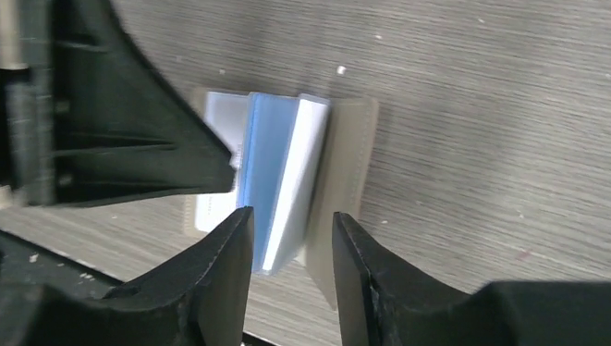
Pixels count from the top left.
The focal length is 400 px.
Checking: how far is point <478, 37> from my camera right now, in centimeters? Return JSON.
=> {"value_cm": 22.4}
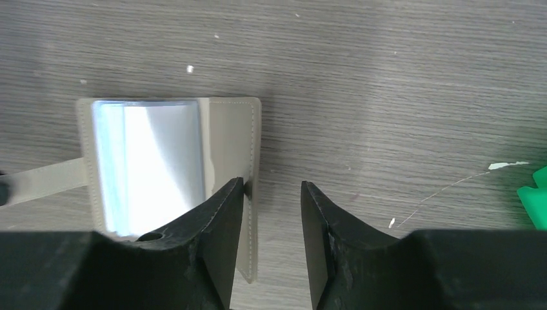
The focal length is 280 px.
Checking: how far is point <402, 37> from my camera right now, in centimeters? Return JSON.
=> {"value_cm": 18.4}
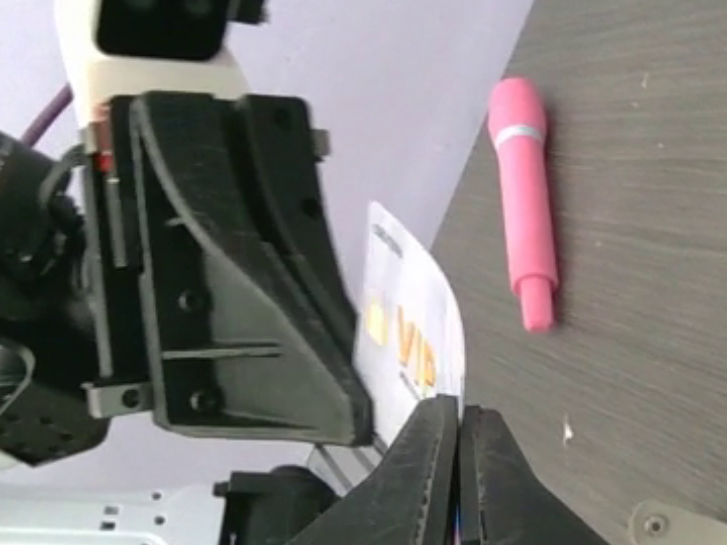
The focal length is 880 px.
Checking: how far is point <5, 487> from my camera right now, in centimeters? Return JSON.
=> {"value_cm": 54.4}
